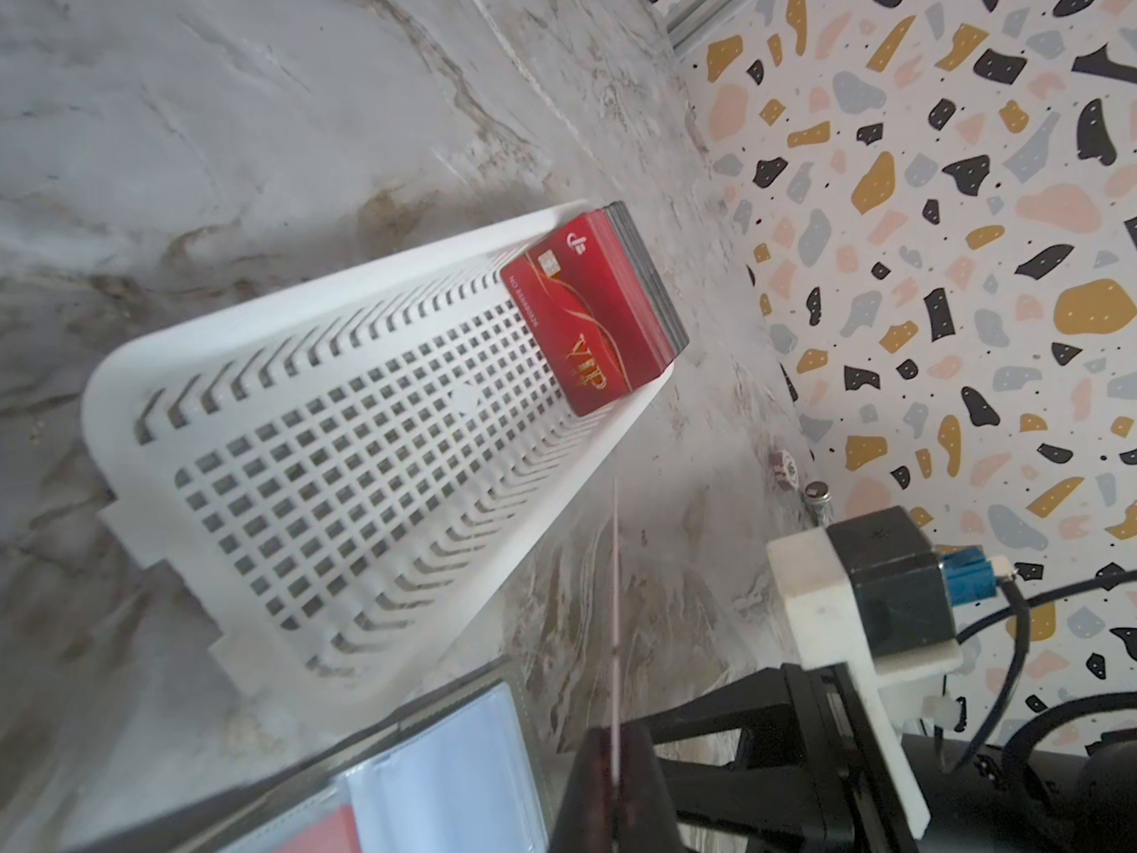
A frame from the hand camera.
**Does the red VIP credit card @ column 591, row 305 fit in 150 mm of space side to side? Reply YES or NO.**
YES

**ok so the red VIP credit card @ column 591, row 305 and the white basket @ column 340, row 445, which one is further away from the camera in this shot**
the red VIP credit card

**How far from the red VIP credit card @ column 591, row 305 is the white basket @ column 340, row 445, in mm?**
roughly 138 mm

